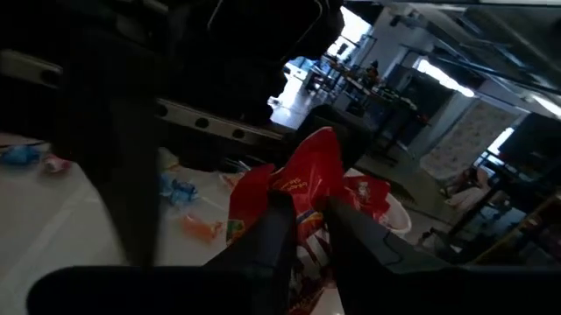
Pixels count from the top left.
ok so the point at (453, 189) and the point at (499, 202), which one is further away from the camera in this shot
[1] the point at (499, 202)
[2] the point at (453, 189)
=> [2] the point at (453, 189)
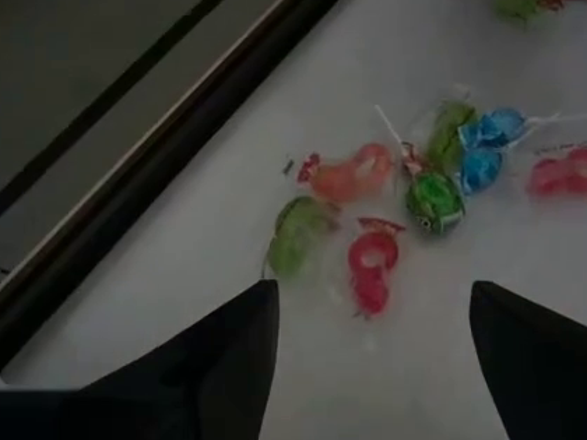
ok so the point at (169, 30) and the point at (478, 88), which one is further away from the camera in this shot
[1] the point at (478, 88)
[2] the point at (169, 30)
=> [2] the point at (169, 30)
